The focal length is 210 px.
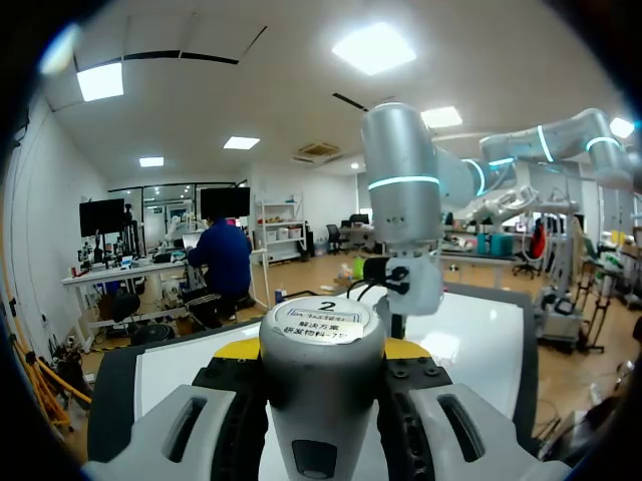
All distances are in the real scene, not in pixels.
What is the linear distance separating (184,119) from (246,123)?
3.369 feet

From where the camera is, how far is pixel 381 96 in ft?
7.110

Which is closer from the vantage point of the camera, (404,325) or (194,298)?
(404,325)

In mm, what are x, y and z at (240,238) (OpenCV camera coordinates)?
(-732, -80, 1704)

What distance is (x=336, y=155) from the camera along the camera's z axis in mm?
4827

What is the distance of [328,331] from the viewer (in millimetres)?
77

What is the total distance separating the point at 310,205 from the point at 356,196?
1634 millimetres

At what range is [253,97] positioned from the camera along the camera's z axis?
207.7 cm

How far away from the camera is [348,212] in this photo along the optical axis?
6.423 metres

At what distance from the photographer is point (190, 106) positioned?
1.892 m

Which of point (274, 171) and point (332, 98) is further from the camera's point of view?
point (274, 171)

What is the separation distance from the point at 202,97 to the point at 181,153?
2135 millimetres

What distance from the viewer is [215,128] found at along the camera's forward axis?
2.711 meters

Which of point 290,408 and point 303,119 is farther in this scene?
point 303,119

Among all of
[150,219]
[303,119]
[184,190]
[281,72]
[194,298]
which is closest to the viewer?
[194,298]

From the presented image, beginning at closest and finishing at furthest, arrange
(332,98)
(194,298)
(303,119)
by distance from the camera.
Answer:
(194,298), (332,98), (303,119)

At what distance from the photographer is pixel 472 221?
1472mm

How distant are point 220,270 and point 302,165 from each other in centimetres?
464.3

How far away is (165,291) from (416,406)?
12.560ft

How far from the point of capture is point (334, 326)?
0.261 feet

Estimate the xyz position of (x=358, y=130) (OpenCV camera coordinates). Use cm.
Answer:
(57.6, -210.8, 335.4)

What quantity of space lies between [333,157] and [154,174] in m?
4.846

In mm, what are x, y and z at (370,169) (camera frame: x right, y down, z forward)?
(57, -101, 254)
